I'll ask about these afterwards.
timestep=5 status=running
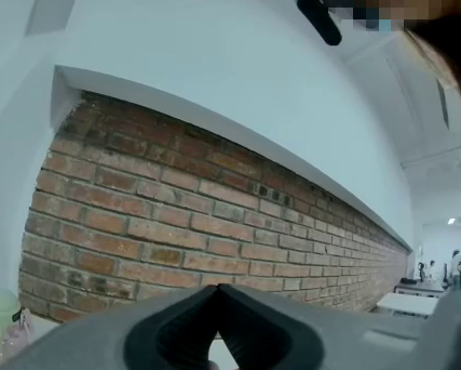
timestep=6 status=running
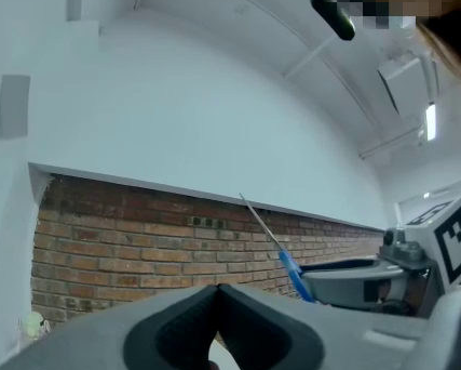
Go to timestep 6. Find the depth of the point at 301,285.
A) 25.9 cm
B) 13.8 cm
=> B
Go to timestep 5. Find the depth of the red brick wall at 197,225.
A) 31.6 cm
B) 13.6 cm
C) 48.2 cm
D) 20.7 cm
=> C
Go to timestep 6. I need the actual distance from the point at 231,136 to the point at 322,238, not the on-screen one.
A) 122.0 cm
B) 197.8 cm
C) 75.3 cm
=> A
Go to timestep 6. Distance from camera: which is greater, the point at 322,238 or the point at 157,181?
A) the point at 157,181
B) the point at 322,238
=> B
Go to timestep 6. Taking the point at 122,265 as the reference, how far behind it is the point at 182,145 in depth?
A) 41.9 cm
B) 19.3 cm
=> B
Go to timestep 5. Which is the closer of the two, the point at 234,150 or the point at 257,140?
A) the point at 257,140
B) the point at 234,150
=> A
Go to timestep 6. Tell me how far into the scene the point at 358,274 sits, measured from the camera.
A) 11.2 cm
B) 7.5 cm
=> A
